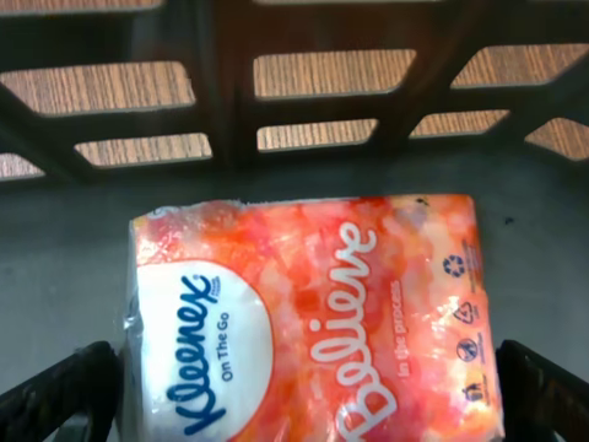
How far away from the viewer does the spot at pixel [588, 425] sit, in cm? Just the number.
6.6
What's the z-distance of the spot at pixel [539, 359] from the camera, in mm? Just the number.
81
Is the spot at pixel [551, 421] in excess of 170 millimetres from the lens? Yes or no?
No.
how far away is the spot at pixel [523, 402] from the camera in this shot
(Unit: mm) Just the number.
86
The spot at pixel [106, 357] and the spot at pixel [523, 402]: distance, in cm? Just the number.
9.7
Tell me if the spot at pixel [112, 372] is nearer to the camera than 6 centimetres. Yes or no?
No.
